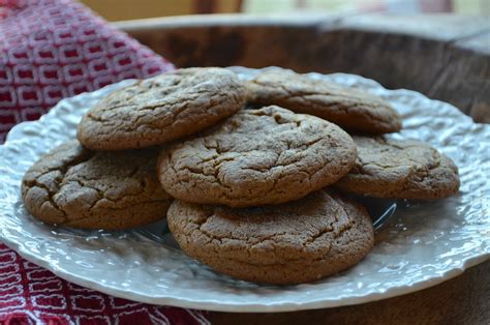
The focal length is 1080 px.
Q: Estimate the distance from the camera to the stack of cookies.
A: 424mm
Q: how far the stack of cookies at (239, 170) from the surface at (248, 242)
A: 30mm
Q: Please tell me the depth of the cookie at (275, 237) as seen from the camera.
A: 413mm
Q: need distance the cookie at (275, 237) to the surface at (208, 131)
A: 67mm
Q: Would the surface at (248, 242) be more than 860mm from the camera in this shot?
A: no
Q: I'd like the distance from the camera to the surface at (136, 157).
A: 473mm
